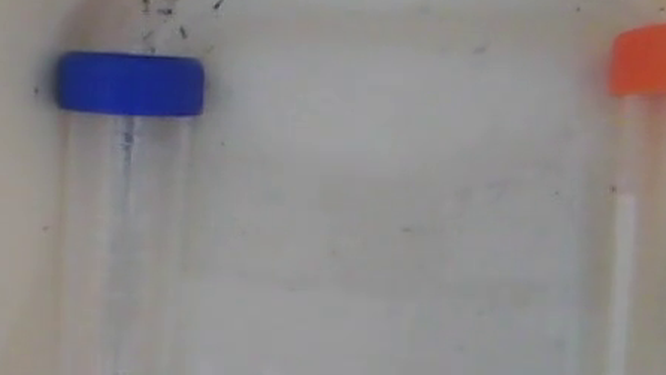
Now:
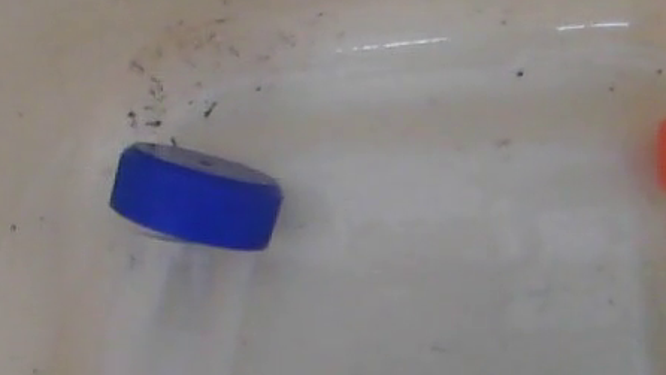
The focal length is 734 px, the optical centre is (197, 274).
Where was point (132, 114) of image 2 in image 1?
[146, 0]
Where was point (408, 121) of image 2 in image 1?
[398, 24]
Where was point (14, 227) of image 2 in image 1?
[37, 91]
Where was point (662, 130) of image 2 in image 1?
[615, 44]
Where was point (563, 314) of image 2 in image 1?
[516, 204]
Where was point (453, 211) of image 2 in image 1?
[430, 108]
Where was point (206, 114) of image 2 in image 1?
[215, 7]
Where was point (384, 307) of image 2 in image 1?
[362, 192]
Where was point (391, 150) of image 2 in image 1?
[381, 49]
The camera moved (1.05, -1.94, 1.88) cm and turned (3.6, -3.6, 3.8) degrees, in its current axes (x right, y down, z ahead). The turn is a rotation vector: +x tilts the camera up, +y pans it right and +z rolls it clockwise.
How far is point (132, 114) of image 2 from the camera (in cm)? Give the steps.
In image 1: (146, 0)
Lens distortion: small
Corrected for the turn = (146, 0) rotated by (-3.6, 3.6, -3.8) degrees = (177, 54)
Parallax in y = 54 − 114 = -60 px
Pixels from centre = 54 − 274 = -220 px
Depth = (focal length × move down − pixels from centre × move ahead) ÷ parallax = (734 × (-1.94) − (-220) × 1.88) ÷ (-60) = (-1423.96 − (-413.6)) ÷ (-60) = -1010.36 ÷ (-60) = 16.8 cm
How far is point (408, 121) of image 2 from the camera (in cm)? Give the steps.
In image 1: (398, 24)
Lens distortion: small
Corrected for the turn = (398, 24) rotated by (-3.6, 3.6, -3.8) degrees = (428, 56)
Parallax in y = 56 − 121 = -65 px
Pixels from centre = 56 − 274 = -218 px
Depth = (focal length × move down − pixels from centre × move ahead) ÷ parallax = (734 × (-1.94) − (-218) × 1.88) ÷ (-65) = (-1423.96 − (-409.84)) ÷ (-65) = -1014.12 ÷ (-65) = 15.6 cm
